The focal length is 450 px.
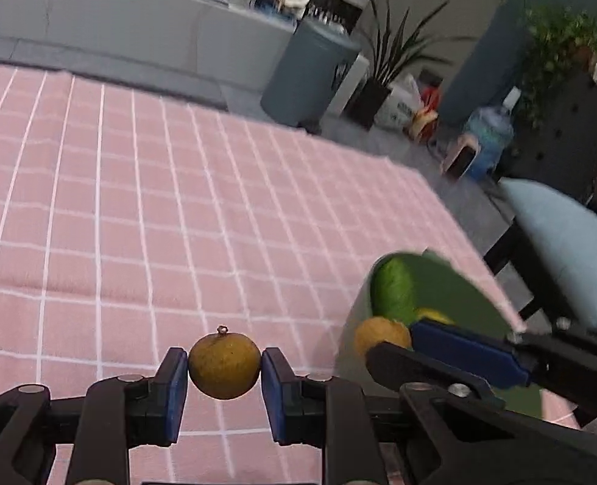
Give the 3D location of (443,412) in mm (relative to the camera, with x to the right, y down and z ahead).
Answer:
(33, 36, 91)

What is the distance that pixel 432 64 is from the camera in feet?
7.691

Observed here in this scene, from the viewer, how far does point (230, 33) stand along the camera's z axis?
1.591m

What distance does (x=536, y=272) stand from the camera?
30.39 inches

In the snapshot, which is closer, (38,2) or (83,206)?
(83,206)

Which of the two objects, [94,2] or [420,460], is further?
[94,2]

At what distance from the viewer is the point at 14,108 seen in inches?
15.44

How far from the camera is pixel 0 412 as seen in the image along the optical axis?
7.6 cm

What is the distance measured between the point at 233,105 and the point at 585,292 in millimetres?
1376

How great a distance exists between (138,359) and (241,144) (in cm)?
34.1

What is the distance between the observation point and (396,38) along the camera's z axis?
1.957 meters

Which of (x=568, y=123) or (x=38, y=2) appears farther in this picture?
(x=568, y=123)

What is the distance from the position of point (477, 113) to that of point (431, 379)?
254.5cm

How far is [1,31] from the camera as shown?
1.227m

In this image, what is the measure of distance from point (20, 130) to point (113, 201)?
133 millimetres

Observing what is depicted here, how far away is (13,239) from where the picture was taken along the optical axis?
28.6cm

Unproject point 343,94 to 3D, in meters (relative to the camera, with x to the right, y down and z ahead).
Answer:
(0.217, -0.664, 1.965)
